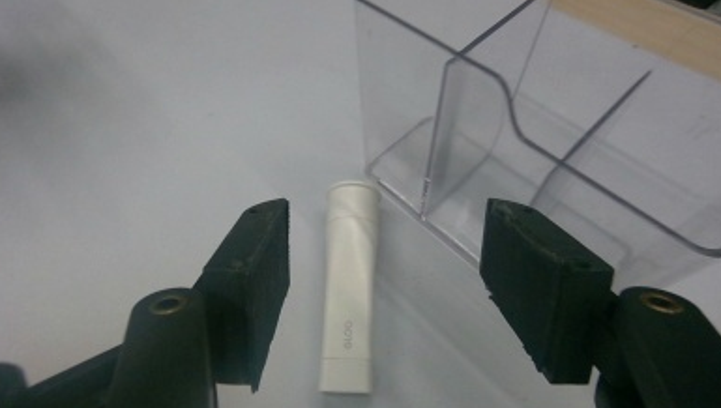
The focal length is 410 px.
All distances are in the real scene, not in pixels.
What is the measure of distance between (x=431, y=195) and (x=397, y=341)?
0.211 ft

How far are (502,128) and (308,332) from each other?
0.12 meters

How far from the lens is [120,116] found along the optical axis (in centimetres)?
24.8

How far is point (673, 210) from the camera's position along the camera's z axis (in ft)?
0.66

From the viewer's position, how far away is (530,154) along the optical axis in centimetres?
11.7

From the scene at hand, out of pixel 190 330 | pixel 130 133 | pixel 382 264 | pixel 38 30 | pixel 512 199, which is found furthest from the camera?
pixel 38 30

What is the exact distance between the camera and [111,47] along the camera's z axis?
28.3 centimetres

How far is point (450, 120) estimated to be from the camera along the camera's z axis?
5.33 inches

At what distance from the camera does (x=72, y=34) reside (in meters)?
0.29

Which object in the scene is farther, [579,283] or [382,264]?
[382,264]

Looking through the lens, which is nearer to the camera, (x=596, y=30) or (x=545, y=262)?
(x=545, y=262)

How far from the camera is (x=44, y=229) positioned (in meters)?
0.21

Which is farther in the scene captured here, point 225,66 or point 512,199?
point 225,66

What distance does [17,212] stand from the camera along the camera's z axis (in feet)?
0.70

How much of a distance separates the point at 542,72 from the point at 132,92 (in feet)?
0.85

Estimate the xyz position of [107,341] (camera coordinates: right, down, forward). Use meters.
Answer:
(-0.112, 0.061, 0.176)

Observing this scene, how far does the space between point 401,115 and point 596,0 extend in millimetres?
266

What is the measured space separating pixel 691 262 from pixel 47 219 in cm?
27.1

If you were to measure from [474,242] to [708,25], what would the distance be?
0.28 m

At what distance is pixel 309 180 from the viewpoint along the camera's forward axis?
0.713 ft

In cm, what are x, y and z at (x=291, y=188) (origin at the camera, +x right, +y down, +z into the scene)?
(-3.7, -0.8, 21.5)

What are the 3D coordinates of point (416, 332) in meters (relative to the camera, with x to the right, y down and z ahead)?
(0.024, 0.055, 0.174)

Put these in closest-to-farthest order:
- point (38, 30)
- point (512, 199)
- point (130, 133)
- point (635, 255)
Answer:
point (635, 255)
point (512, 199)
point (130, 133)
point (38, 30)
